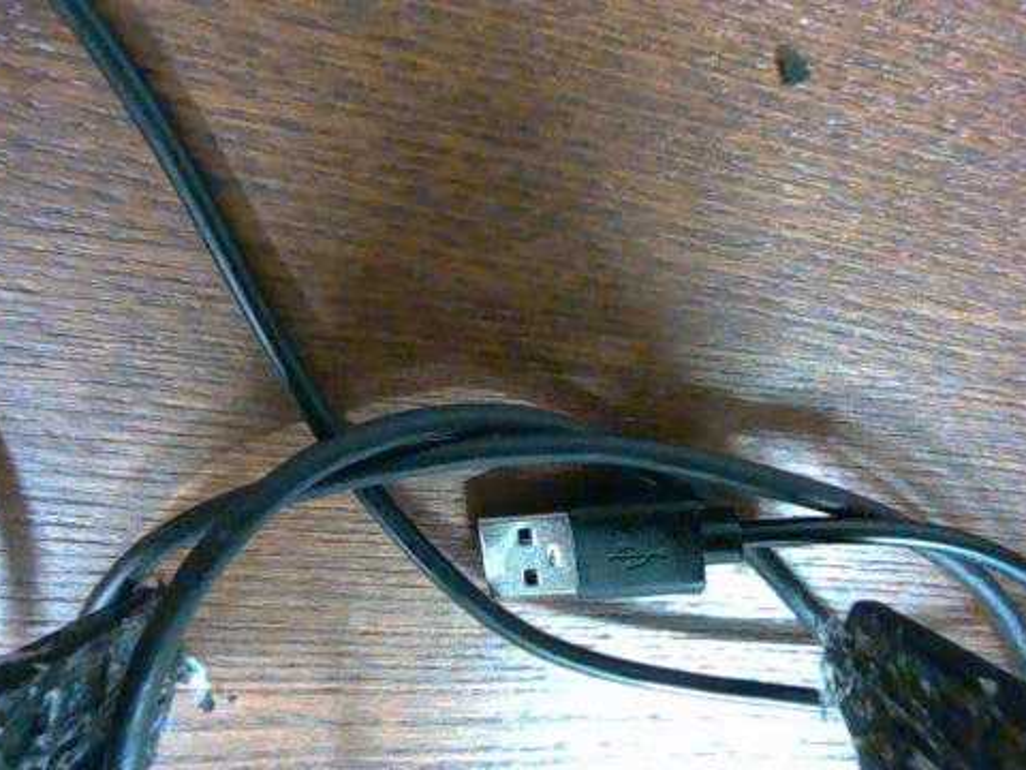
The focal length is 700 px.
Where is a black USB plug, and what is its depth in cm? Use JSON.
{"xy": [616, 552], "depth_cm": 9.6}
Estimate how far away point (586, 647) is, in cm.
10.8
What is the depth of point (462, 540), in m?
0.10
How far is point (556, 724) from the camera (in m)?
0.11
